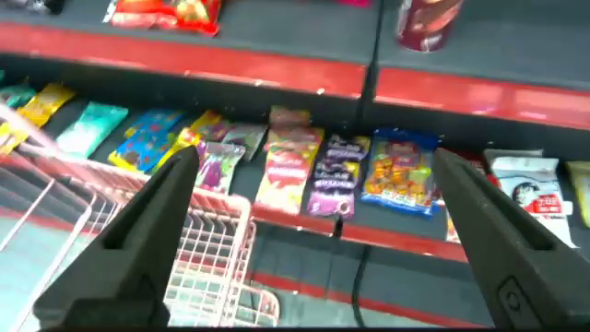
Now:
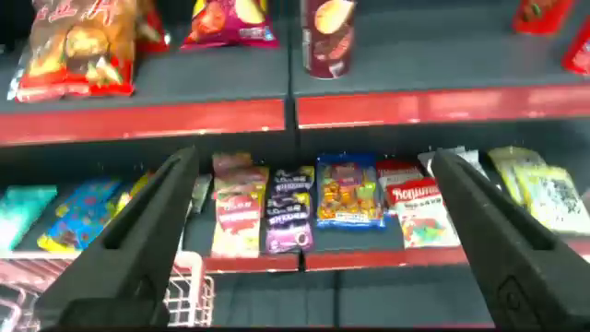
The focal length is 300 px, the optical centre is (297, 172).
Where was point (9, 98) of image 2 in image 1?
[105, 20]
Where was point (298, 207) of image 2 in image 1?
[345, 176]
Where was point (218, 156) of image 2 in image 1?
[278, 108]
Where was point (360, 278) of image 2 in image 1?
[389, 256]
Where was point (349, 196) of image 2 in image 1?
[401, 177]
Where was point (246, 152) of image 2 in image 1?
[305, 110]
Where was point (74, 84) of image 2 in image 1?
[164, 15]
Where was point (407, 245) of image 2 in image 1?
[448, 238]
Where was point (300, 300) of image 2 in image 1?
[325, 261]
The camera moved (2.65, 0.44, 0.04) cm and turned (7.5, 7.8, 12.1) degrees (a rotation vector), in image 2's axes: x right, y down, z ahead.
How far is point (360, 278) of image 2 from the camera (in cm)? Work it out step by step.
Match in image 1: (389, 256)
Lens distortion: small
With the camera's turn undone = (389, 256) rotated by (-7.5, -7.8, -12.1) degrees = (369, 279)
Parallax in x = 369 - 360 = 9 px, too small to triangulate
Estimated depth ≈ 103.2 cm
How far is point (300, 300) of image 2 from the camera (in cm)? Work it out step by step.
Match in image 1: (325, 261)
Lens distortion: small
With the camera's turn undone = (325, 261) rotated by (-7.5, -7.8, -12.1) degrees = (308, 301)
Parallax in x = 308 - 300 = 8 px, too small to triangulate
Estimated depth ≈ 99.3 cm
